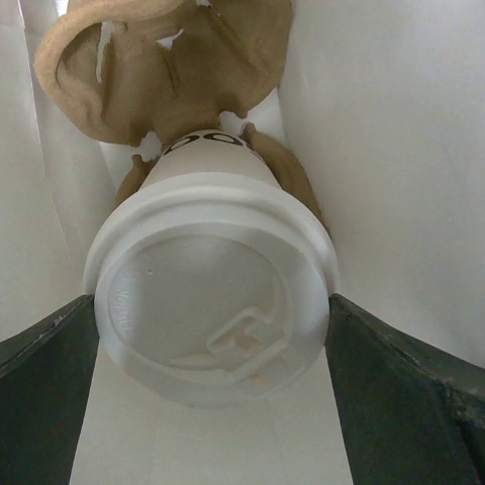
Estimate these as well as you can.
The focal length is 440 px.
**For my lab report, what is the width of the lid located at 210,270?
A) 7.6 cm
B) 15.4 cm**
A

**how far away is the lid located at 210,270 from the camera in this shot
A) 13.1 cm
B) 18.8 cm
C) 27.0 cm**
A

